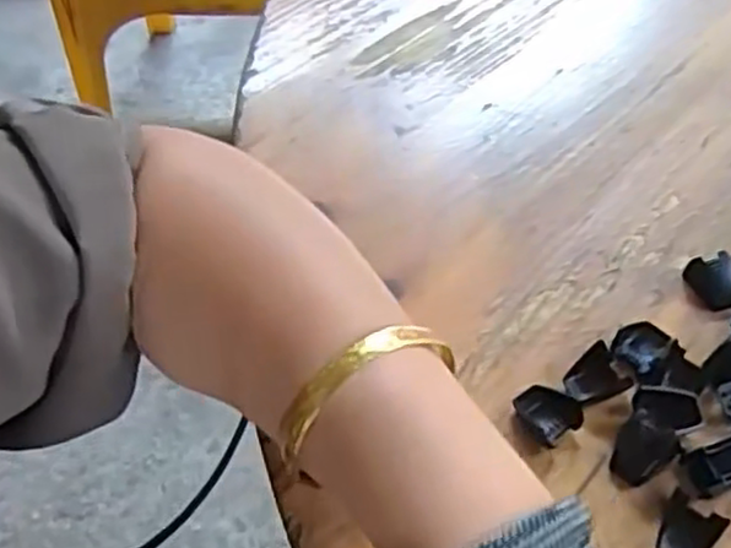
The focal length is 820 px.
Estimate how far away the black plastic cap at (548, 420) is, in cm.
29.6
